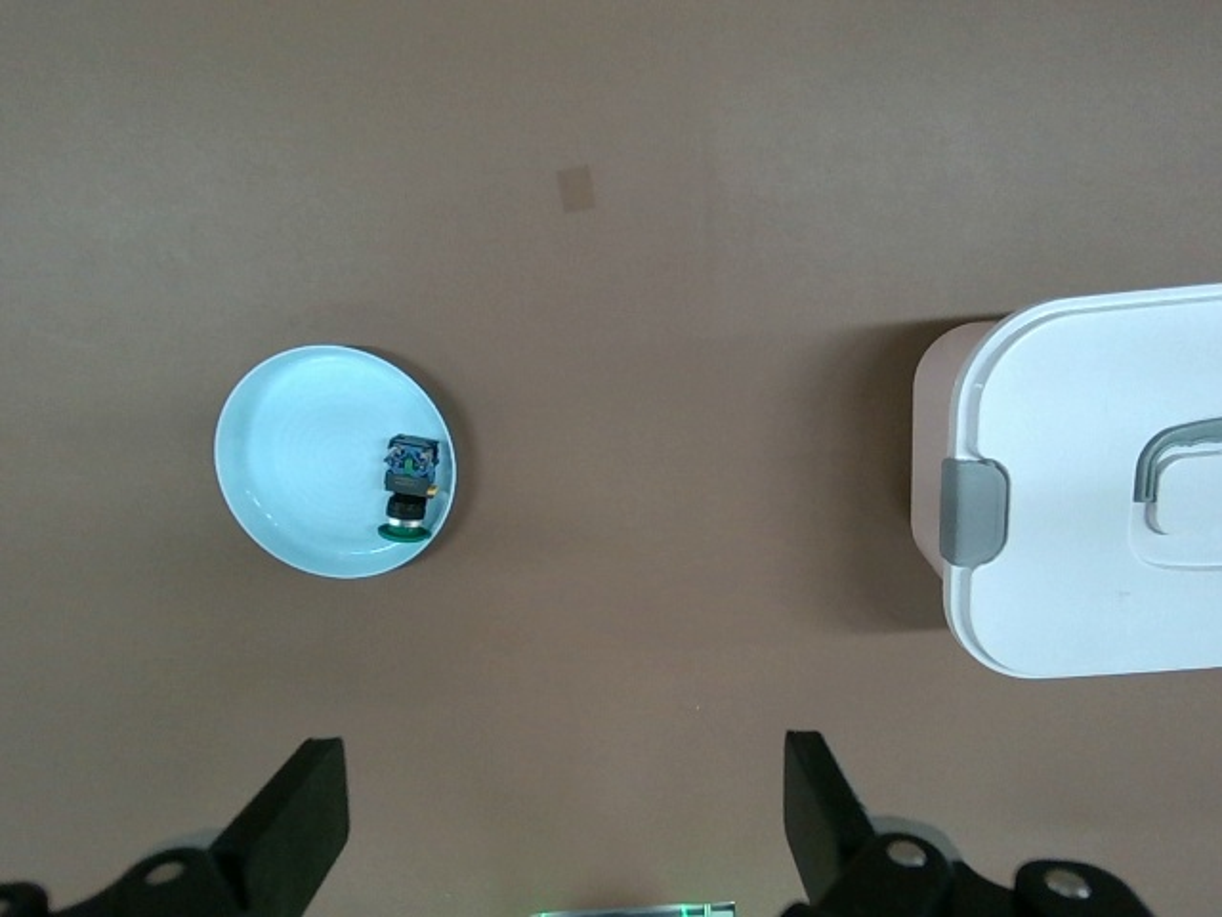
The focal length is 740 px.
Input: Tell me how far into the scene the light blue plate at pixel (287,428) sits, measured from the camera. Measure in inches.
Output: 22.6 inches
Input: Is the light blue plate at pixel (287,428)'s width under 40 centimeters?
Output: yes
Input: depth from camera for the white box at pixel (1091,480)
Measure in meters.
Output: 0.428 meters
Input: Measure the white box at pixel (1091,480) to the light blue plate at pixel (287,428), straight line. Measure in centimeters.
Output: 55.4 centimeters
